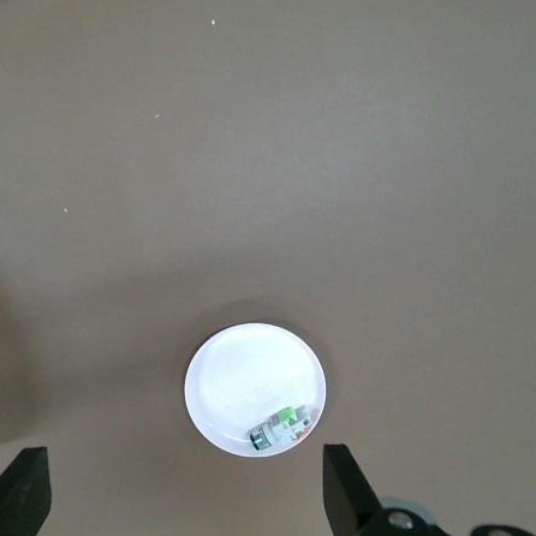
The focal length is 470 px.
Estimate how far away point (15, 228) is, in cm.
60.6
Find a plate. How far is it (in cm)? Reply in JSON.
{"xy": [252, 370], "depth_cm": 61.6}
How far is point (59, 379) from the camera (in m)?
0.64
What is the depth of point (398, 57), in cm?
55.2
